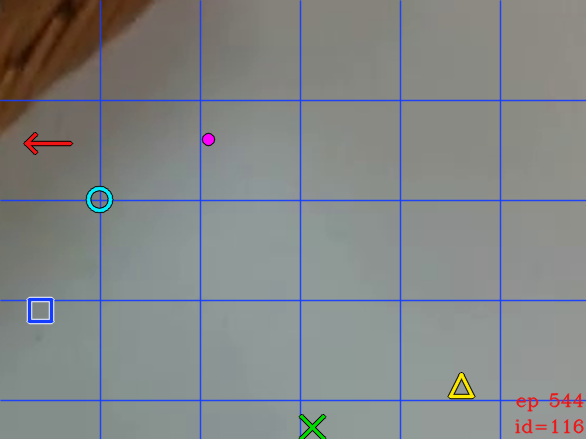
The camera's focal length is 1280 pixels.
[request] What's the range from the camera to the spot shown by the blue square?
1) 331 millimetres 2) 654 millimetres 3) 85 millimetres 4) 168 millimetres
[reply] 1) 331 millimetres
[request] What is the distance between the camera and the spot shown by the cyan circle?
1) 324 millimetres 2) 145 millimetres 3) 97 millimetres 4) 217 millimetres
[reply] 1) 324 millimetres
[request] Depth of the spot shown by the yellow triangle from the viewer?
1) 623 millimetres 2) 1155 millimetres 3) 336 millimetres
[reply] 3) 336 millimetres
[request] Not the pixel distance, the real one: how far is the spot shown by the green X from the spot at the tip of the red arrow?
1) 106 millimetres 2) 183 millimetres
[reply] 1) 106 millimetres
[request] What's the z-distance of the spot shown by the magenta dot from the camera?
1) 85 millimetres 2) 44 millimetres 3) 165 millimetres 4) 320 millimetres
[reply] 4) 320 millimetres
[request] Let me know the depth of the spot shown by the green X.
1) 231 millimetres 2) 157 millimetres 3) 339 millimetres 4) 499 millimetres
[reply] 3) 339 millimetres
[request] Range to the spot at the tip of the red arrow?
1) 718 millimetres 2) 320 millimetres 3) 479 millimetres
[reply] 2) 320 millimetres
